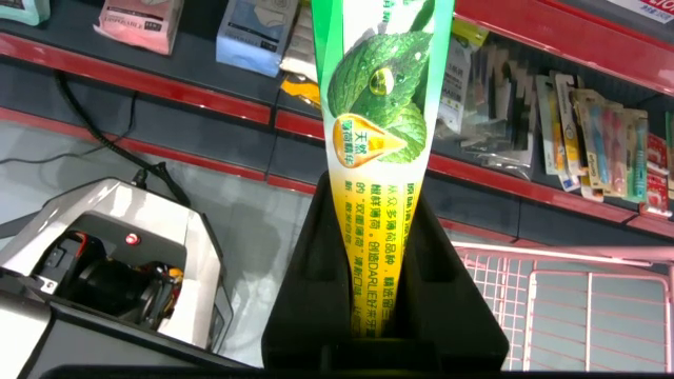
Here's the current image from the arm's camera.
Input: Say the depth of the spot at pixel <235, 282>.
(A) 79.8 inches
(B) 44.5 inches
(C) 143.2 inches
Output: (B) 44.5 inches
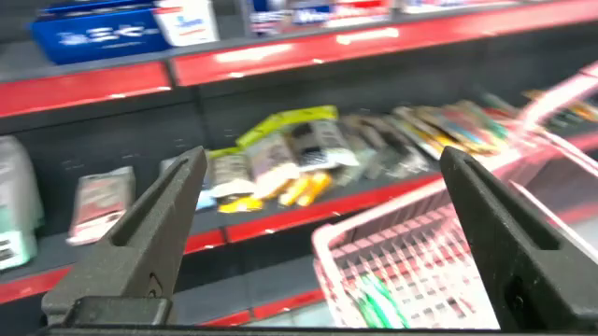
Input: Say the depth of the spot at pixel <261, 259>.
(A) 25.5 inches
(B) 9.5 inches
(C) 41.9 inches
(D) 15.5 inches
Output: (C) 41.9 inches
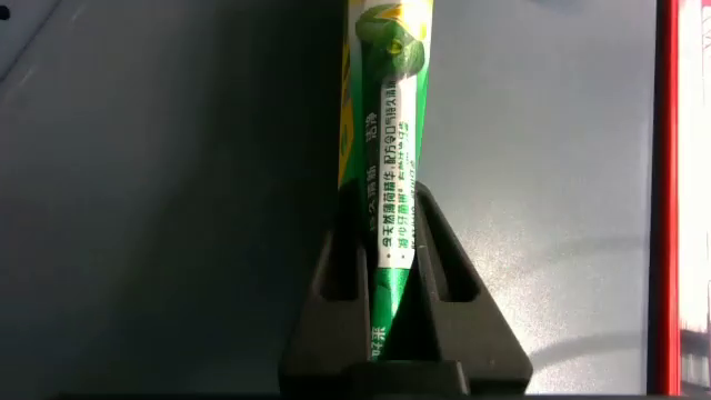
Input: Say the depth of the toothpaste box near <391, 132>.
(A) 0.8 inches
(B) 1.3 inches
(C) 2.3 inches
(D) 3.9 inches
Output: (D) 3.9 inches
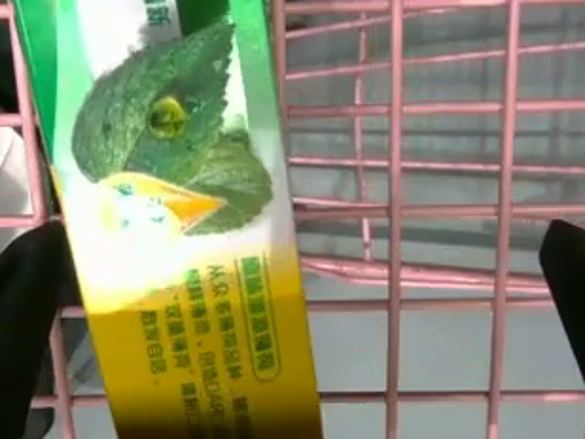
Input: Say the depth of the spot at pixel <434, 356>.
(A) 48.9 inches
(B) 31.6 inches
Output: (B) 31.6 inches
